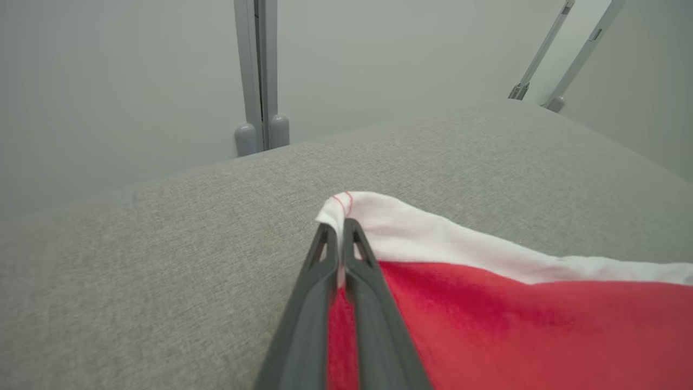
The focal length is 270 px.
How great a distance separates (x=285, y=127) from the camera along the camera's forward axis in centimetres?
55.3

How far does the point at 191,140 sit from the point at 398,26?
1.532 ft

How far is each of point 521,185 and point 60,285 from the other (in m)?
0.328

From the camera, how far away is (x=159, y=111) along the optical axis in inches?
15.59

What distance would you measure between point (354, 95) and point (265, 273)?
21.77 inches

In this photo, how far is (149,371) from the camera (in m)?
0.102

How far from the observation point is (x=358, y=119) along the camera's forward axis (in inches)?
26.25

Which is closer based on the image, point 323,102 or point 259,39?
point 259,39

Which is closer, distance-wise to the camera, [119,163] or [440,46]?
[119,163]

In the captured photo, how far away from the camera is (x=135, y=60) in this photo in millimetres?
339

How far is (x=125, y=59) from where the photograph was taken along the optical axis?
0.331 metres

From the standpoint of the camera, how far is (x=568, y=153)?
12.31 inches

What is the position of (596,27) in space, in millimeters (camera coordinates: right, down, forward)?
(764, -542, 762)

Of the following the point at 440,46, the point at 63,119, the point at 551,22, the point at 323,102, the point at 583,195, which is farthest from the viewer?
the point at 551,22

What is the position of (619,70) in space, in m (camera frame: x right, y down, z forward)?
(0.807, -0.398, 0.738)

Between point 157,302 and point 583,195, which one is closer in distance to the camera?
point 157,302

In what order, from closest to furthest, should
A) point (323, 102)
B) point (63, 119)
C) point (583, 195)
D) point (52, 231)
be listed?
1. point (52, 231)
2. point (583, 195)
3. point (63, 119)
4. point (323, 102)

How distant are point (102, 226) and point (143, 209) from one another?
0.076ft

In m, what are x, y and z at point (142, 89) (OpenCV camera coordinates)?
(-0.290, -0.164, 0.364)

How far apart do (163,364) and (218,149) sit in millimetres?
457

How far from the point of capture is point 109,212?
0.164 metres

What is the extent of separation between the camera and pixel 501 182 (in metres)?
0.238

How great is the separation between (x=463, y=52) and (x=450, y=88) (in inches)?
3.90
